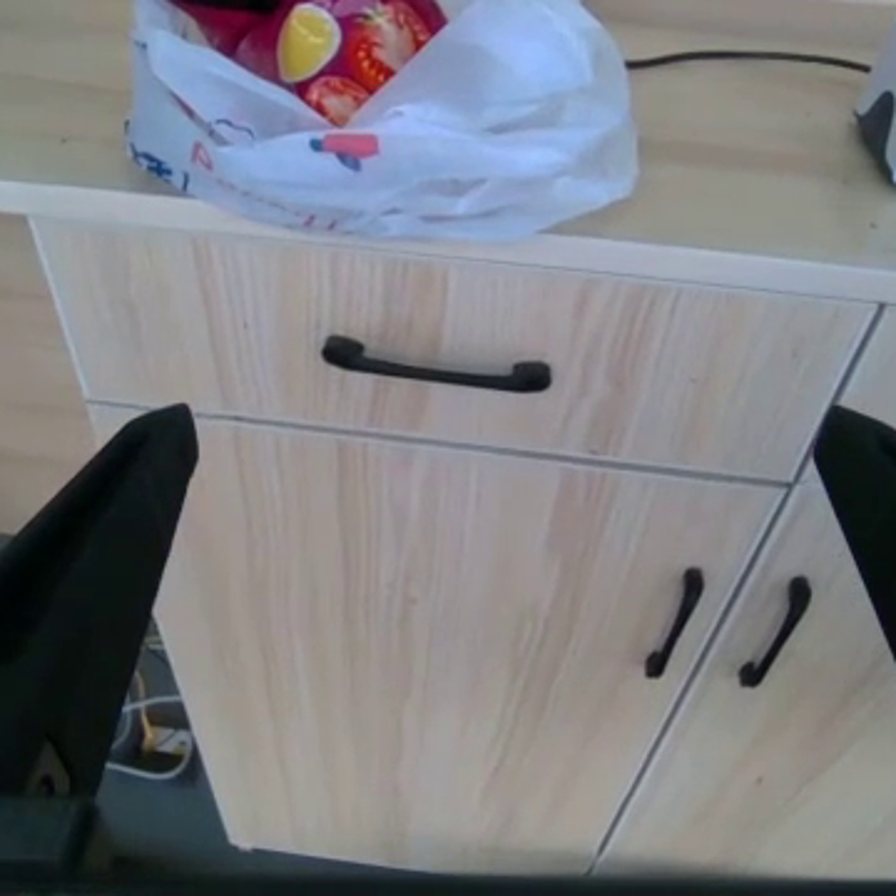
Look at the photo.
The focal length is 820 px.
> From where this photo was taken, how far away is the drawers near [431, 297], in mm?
447
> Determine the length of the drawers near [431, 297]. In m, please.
0.447
